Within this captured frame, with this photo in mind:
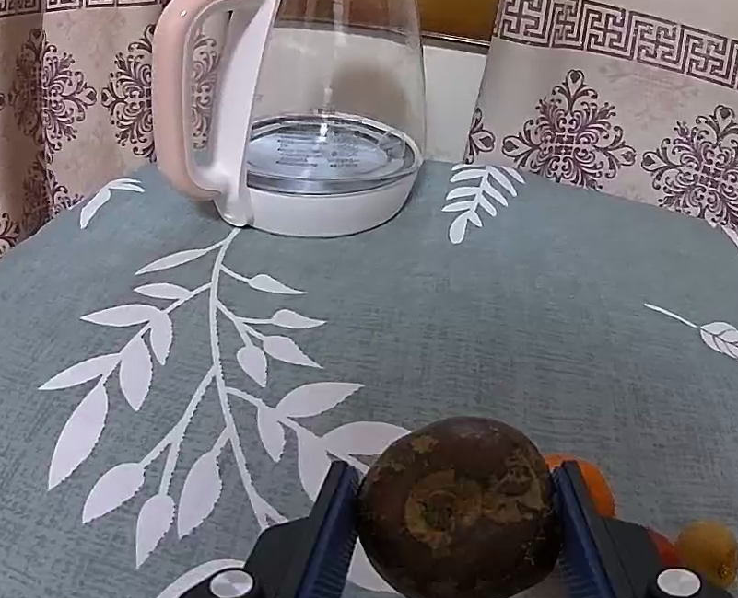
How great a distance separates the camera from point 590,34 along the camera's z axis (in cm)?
44.9

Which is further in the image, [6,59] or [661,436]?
[6,59]

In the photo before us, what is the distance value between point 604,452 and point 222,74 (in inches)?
11.63

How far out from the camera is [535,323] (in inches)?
11.64

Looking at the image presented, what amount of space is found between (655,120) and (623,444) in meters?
0.39

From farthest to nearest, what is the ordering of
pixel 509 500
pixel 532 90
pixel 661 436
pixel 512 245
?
pixel 532 90 → pixel 512 245 → pixel 661 436 → pixel 509 500

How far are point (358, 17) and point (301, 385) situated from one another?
8.85 inches

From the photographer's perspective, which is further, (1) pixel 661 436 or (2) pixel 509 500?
(1) pixel 661 436

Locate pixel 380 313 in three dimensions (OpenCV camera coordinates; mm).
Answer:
(6, 7, 291)

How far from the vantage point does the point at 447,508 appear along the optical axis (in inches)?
3.97

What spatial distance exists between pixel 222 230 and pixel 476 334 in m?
0.18

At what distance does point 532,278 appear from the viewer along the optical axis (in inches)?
13.19

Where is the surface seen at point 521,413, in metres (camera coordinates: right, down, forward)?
(0.066, 0.050, 0.237)

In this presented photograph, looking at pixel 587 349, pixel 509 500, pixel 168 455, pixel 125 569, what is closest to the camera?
pixel 509 500

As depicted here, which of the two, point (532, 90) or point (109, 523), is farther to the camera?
point (532, 90)

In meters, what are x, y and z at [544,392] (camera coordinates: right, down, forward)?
(0.080, 0.043, 0.250)

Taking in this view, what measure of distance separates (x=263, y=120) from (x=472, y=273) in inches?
6.38

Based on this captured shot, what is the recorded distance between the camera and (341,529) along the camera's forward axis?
100mm

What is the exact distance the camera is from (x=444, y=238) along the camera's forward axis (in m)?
0.37

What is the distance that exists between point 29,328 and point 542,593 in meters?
0.26

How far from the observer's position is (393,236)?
0.37 m

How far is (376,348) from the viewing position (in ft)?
0.88

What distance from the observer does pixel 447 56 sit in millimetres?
520
